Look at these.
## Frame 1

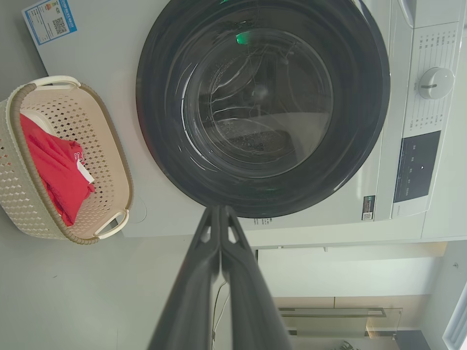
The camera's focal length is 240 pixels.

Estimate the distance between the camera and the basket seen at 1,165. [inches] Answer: 12.3 in.
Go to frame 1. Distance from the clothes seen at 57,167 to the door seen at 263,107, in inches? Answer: 16.6 in.
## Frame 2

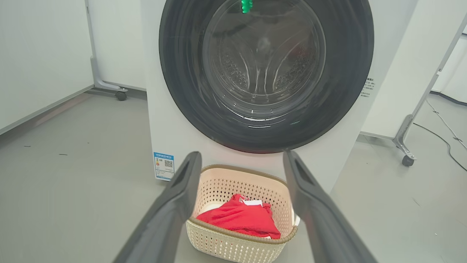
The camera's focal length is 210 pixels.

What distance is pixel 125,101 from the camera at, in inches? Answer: 47.1 in.
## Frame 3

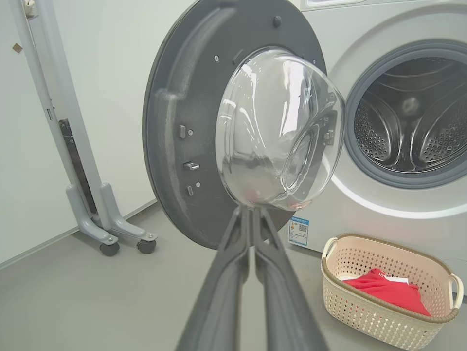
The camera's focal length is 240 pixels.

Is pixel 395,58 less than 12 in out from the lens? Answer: No.
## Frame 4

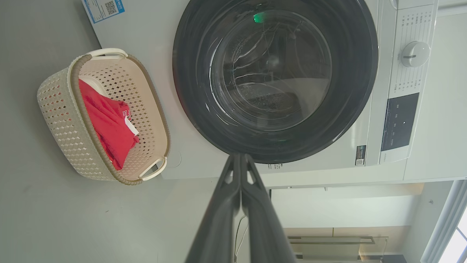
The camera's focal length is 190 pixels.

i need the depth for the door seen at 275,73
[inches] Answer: 20.1 in.
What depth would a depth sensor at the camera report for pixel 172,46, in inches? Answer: 19.0 in.
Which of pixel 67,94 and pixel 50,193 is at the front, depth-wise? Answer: Pixel 67,94.
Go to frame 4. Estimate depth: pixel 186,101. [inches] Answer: 20.2 in.
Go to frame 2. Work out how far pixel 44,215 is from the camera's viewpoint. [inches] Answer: 21.6 in.
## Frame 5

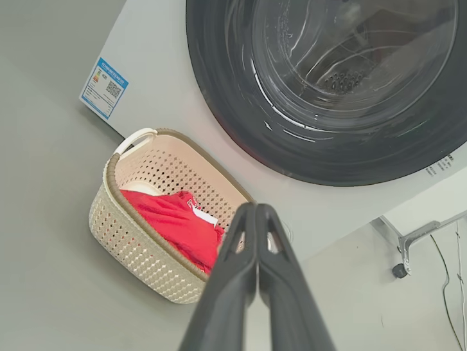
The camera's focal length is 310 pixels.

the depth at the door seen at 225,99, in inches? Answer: 20.7 in.
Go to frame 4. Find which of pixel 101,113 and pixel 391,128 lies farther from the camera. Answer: Pixel 391,128.
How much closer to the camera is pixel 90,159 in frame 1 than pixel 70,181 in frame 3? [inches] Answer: 13.0 in.
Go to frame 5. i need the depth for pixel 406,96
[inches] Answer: 18.6 in.
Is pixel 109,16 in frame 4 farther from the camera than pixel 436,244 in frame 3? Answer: No.
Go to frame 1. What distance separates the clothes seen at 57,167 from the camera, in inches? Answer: 15.8 in.
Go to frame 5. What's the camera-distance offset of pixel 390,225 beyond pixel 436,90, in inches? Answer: 31.7 in.
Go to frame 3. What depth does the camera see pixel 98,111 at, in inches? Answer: 33.4 in.
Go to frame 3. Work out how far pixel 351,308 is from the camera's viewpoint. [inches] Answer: 19.8 in.
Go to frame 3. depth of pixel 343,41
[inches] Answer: 20.8 in.
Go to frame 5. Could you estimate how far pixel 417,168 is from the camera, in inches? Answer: 18.9 in.
